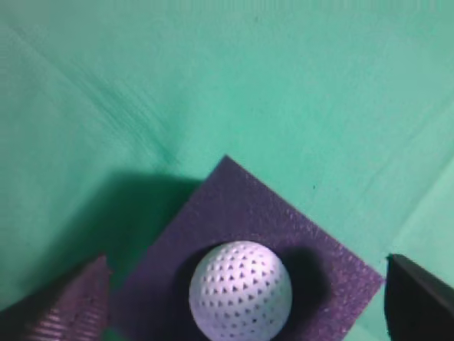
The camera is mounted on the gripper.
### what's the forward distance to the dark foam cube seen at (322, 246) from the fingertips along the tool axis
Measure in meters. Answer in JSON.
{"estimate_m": 0.028}

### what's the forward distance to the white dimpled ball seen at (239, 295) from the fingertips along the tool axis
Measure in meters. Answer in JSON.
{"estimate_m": 0.008}

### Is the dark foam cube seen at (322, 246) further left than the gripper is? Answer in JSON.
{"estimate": false}

